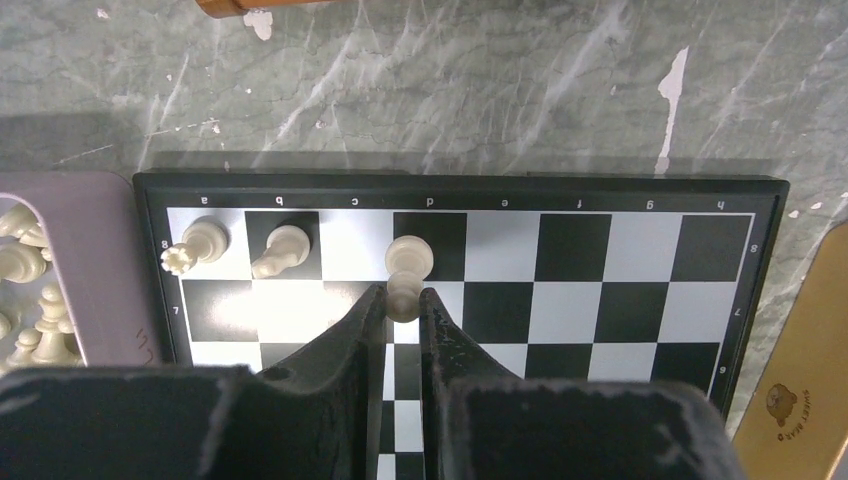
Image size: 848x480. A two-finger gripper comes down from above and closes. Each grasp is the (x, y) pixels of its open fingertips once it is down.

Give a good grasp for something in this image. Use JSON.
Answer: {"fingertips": [[254, 220], [319, 274]]}

